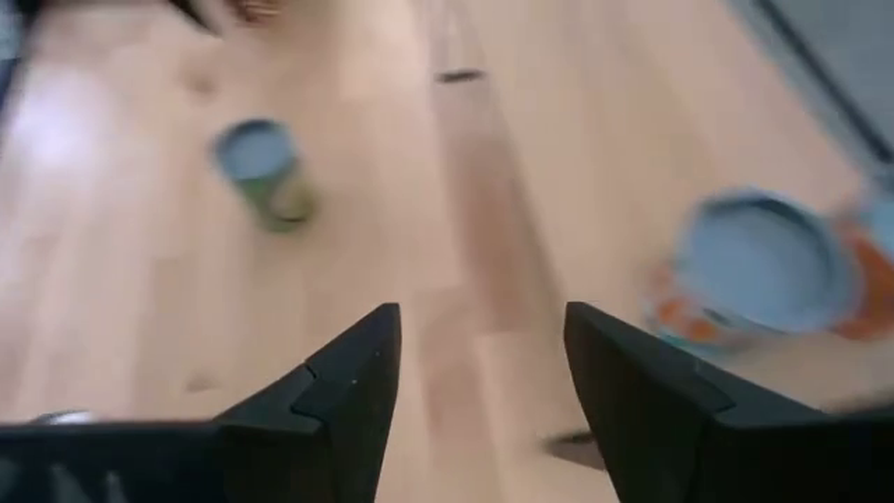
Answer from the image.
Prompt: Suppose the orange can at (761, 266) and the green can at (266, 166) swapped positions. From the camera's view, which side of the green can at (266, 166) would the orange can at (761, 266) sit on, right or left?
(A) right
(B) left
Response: (B) left

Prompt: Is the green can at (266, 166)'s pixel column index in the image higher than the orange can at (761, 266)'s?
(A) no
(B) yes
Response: (A) no

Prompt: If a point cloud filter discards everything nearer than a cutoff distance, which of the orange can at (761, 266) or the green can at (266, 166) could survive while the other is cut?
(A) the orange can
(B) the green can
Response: (B) the green can

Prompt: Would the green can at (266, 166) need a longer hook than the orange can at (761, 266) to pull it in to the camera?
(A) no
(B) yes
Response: (B) yes

